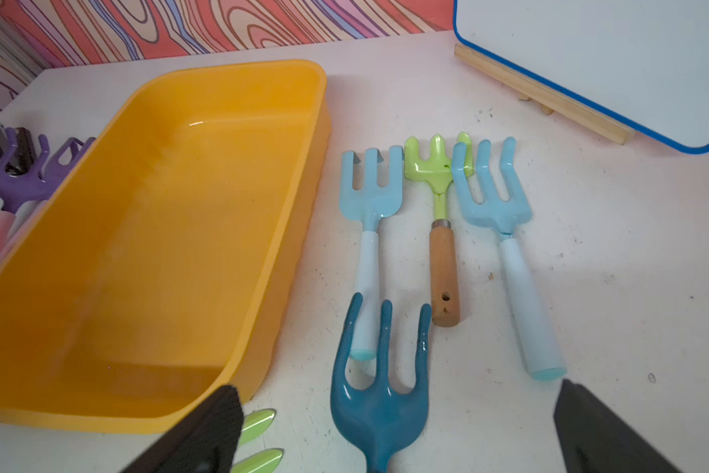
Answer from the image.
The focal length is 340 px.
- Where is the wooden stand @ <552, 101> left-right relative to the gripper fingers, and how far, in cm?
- 15.0 cm right
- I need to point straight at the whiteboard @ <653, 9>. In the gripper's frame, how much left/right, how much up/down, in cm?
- 18.8 cm right, then 10.0 cm up
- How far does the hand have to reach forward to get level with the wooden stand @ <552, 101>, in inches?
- Roughly 11.7 in
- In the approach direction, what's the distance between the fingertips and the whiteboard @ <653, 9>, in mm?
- Roughly 233 mm
